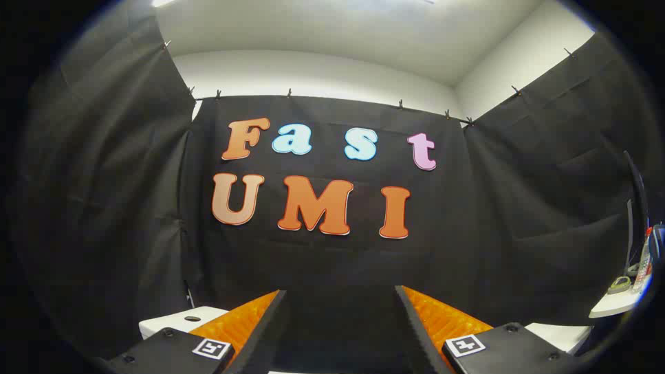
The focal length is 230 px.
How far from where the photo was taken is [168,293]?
957mm

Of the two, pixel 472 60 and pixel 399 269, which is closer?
pixel 399 269

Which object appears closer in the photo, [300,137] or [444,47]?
[300,137]

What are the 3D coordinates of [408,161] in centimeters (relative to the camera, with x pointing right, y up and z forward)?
(49.5, 20.0, 141.9)

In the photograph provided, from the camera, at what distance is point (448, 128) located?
1574 mm

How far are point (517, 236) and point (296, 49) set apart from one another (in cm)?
347.9

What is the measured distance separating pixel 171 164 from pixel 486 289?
2209 millimetres

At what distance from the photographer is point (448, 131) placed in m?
1.558

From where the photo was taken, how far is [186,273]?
1.117 meters

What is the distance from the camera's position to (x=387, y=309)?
1.098 m

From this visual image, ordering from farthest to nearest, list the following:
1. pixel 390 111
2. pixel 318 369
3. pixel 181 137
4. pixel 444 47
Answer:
1. pixel 444 47
2. pixel 390 111
3. pixel 181 137
4. pixel 318 369

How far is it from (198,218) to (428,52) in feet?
11.329

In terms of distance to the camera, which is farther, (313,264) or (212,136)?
(212,136)

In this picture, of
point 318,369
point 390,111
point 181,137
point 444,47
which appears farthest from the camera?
point 444,47

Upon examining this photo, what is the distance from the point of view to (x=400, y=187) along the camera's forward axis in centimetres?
135.0

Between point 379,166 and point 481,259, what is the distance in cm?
98.5

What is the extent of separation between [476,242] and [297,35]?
338.4 centimetres

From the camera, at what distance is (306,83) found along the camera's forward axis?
7.873ft

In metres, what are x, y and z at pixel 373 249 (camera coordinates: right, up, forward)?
(0.228, -0.403, 1.215)

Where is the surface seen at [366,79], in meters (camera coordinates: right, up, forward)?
(0.408, 1.591, 2.565)

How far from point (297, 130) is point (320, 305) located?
48.63 inches

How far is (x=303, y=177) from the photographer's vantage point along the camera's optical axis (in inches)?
52.19

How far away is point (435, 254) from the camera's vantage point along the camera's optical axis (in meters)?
1.215
